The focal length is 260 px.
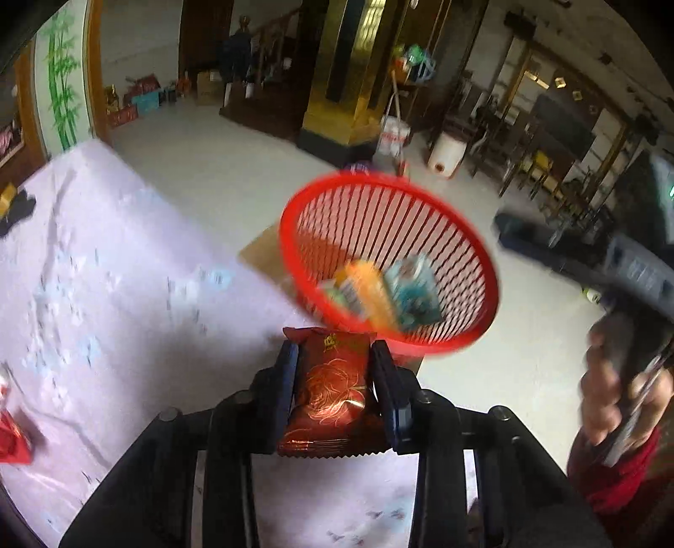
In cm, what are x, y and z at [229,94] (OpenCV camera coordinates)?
(-123.3, -215.7, 225.8)

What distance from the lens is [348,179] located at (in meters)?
0.263

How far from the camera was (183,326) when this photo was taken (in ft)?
0.508

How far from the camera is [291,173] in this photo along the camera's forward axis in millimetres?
1681

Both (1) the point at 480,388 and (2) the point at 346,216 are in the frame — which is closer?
(2) the point at 346,216

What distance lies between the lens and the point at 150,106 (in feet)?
7.548

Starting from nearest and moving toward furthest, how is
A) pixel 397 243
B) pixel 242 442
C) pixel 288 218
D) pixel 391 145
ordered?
1. pixel 242 442
2. pixel 288 218
3. pixel 397 243
4. pixel 391 145

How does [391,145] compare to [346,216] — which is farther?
[391,145]

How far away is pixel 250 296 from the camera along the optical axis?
0.180 m

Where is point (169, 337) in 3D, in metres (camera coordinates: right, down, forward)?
(-0.114, 0.040, 0.149)

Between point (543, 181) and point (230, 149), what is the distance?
397.5 cm

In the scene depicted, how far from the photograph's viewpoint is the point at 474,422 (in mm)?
65

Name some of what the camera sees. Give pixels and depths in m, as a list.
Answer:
- red basket (442, 346): 0.159 m
- red snack packet (333, 388): 0.088 m

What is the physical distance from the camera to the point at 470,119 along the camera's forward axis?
7.274 feet

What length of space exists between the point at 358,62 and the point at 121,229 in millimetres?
1724

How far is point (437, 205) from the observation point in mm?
274

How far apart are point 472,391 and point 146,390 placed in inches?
46.85

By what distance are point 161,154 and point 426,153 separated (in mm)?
2637
